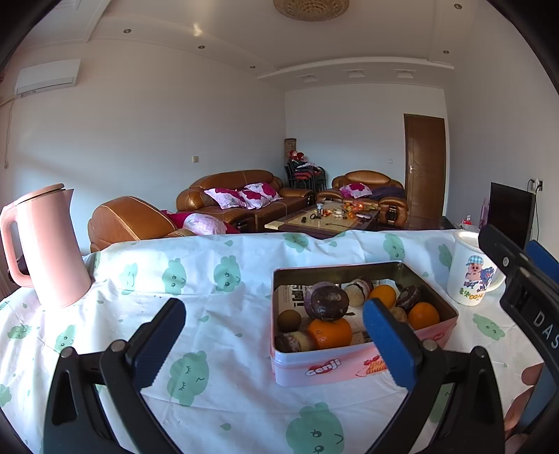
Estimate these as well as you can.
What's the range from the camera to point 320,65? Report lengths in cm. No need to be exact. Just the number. 276
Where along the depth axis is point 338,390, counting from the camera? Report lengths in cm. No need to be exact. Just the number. 15
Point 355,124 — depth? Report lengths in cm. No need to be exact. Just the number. 368
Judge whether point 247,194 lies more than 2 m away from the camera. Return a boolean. True
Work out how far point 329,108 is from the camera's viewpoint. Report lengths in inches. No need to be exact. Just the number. 151
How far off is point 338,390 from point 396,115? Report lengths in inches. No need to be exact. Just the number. 184
